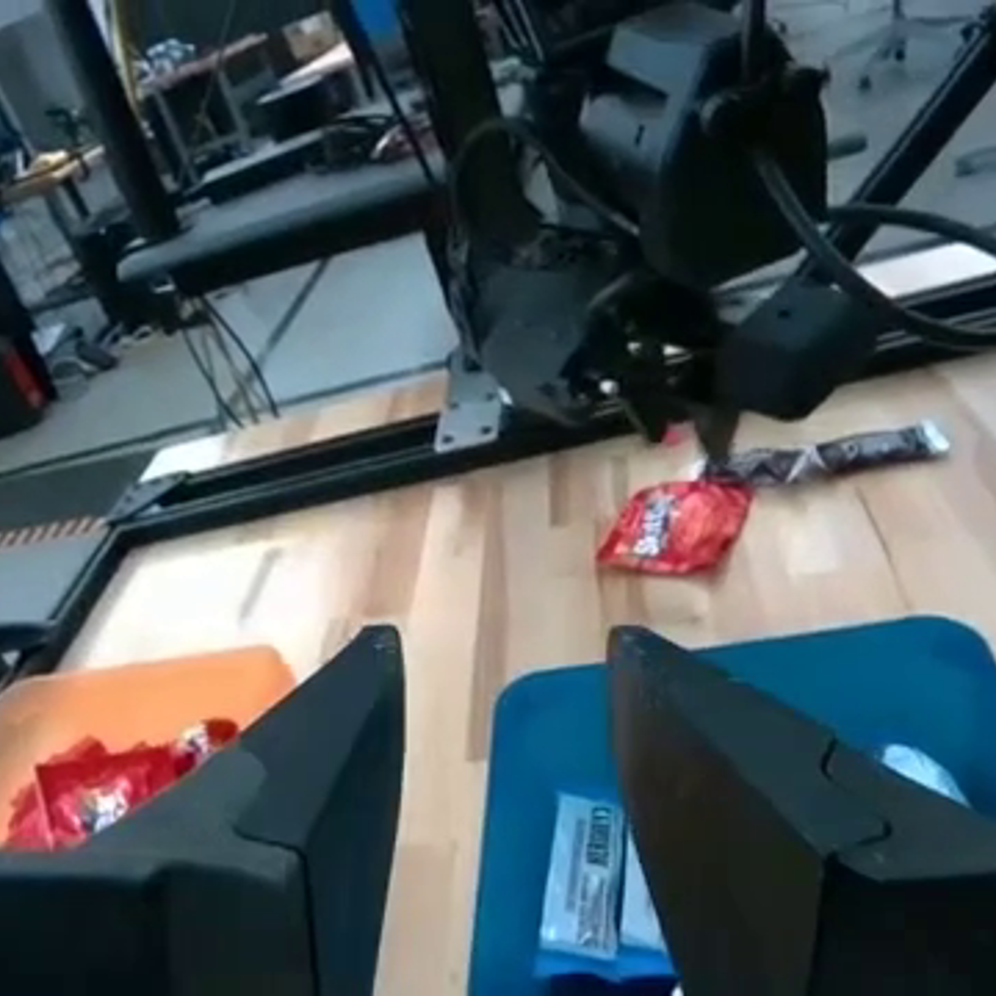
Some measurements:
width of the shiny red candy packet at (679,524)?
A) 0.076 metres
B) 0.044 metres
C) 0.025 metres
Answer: A
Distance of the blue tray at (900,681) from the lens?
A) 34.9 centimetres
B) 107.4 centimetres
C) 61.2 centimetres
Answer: A
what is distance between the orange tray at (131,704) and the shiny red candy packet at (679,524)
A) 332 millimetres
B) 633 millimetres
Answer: A
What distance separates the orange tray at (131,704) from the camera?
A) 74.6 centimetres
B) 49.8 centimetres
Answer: B
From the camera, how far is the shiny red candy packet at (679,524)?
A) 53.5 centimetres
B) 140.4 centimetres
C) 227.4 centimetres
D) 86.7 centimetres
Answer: A
